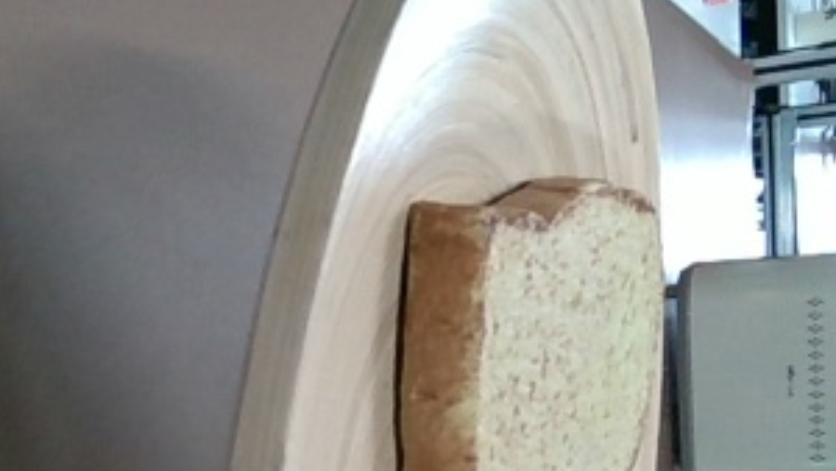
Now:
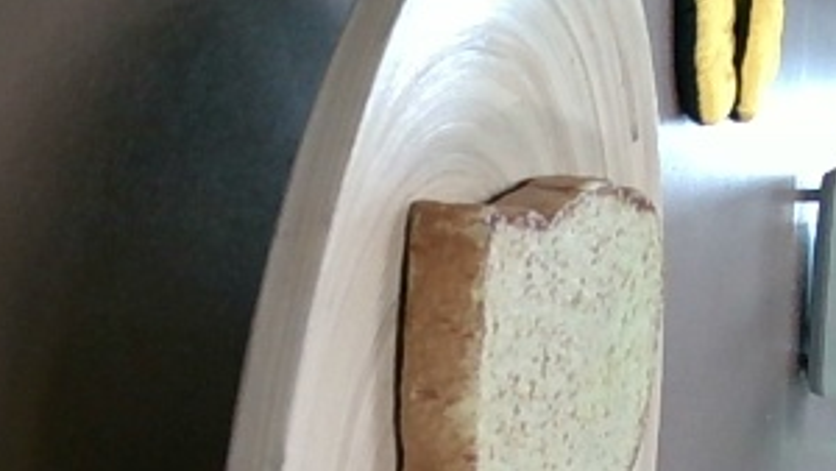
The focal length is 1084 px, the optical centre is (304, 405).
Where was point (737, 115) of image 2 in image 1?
hidden
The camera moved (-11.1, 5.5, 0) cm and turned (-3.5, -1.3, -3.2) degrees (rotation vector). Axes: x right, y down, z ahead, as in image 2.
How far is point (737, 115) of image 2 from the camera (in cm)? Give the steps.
Match in image 1: hidden, so can't triangulate
Depth ≈ 70.6 cm
